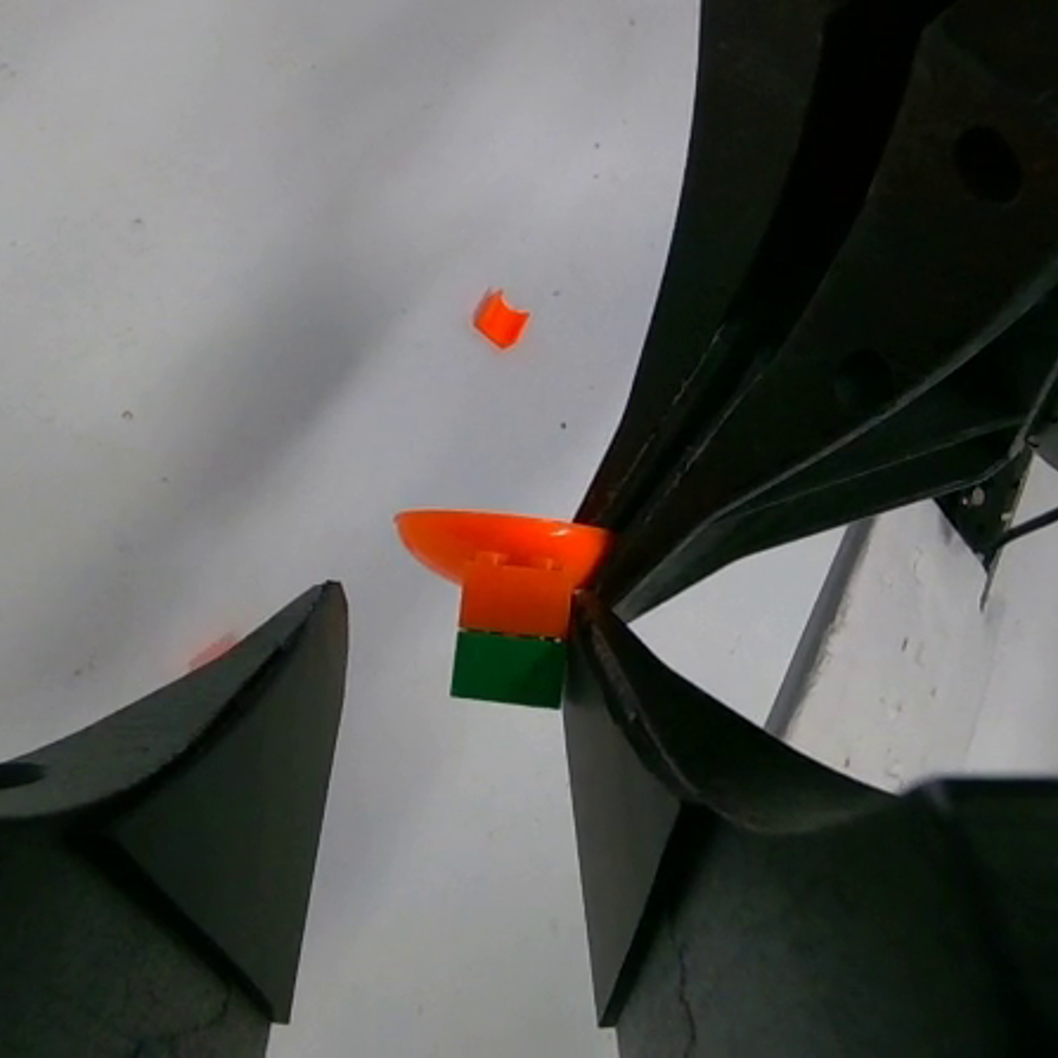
1. How far are the orange plastic brick at (498, 323) and the small dark green lego at (502, 668) from each other (mm)? Return JSON.
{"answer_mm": 250}
2. Estimate the physical length of the small dark green lego from the picture. Measure in mm. Return JSON.
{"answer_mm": 15}
3. What is the distance between the camera and the small dark green lego (mm)? Return JSON.
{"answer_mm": 131}
